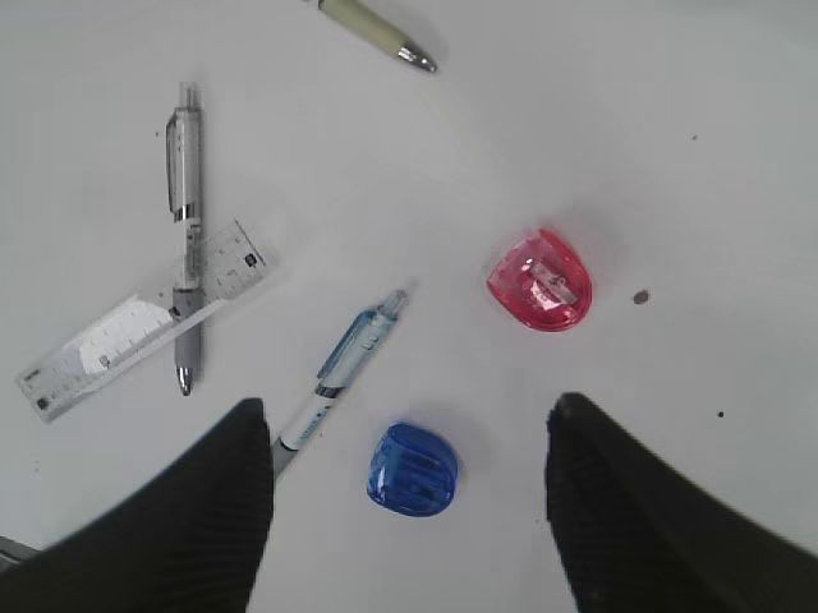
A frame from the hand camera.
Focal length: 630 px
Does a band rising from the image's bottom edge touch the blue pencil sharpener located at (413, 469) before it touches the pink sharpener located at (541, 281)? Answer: yes
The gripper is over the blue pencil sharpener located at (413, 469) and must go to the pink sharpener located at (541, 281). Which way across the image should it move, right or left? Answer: right
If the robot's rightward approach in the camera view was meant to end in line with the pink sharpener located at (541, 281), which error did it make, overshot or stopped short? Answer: stopped short
